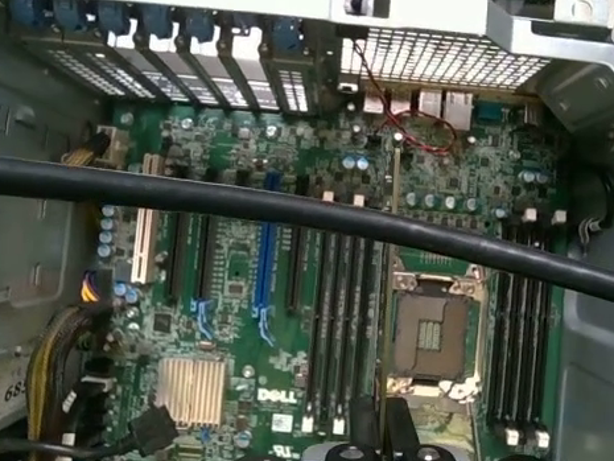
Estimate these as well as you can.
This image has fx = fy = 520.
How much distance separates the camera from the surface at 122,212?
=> 367 mm
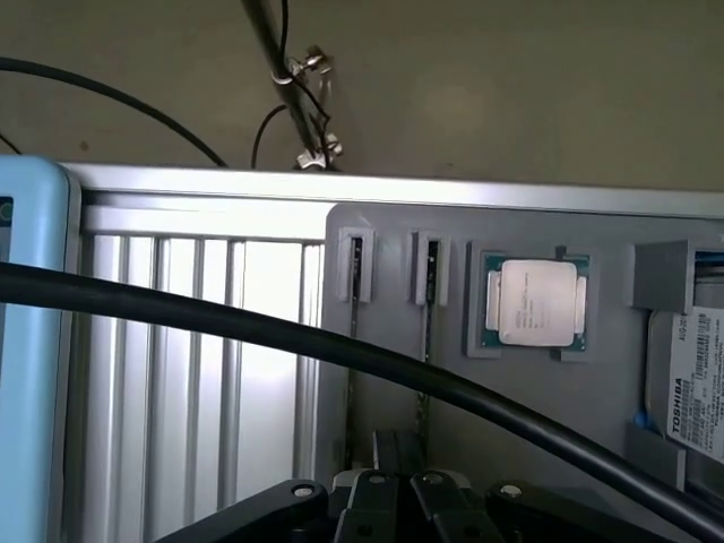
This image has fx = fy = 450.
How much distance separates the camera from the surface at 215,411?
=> 238 mm
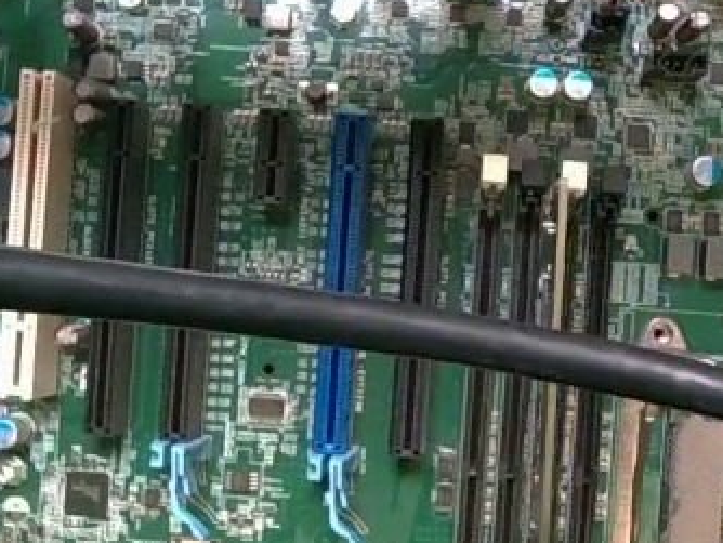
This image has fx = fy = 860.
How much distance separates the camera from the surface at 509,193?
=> 231 mm
